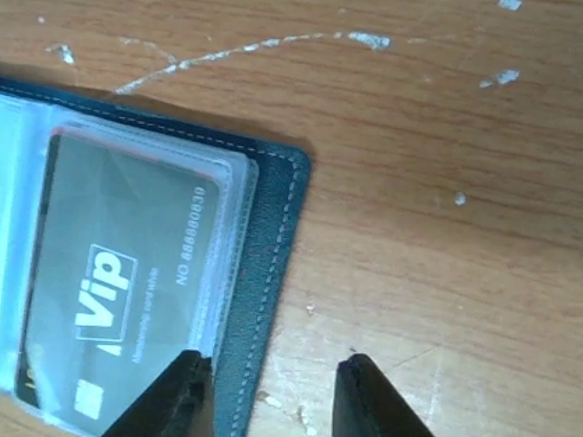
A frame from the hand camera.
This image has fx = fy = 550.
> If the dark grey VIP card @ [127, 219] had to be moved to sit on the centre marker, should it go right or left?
right
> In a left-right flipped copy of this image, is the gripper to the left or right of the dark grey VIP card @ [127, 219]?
left
